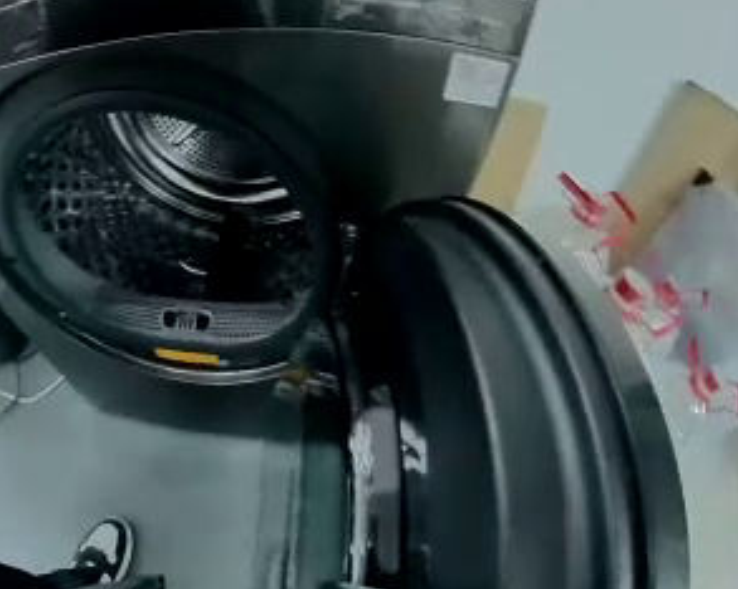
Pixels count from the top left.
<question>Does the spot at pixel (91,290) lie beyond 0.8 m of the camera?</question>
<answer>no</answer>
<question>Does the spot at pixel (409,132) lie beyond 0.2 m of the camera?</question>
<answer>yes</answer>
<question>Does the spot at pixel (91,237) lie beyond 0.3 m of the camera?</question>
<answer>yes</answer>
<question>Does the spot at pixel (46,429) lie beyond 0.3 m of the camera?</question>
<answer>yes</answer>
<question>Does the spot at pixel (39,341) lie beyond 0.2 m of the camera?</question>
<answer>yes</answer>
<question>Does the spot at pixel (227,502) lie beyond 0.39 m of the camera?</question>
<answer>yes</answer>
